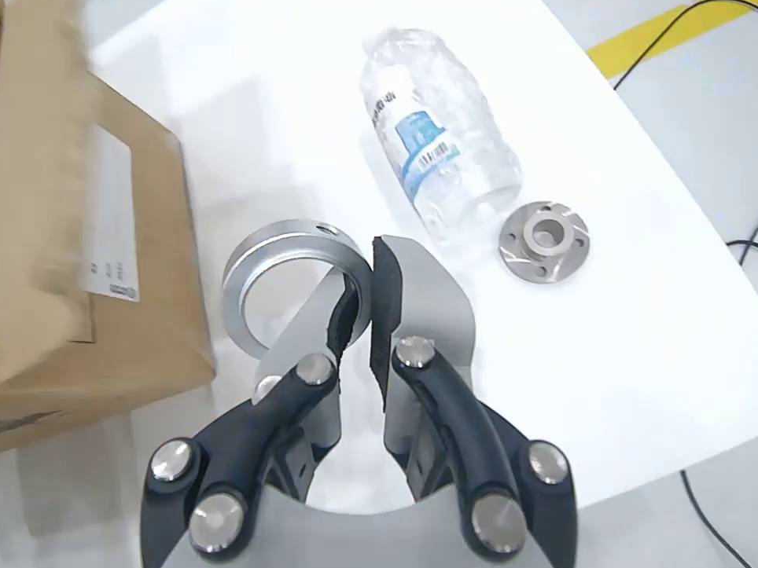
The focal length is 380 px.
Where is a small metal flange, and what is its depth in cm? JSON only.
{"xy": [545, 236], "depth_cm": 24.9}
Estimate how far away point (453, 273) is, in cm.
26.9
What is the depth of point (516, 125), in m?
0.282
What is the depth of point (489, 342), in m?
0.253
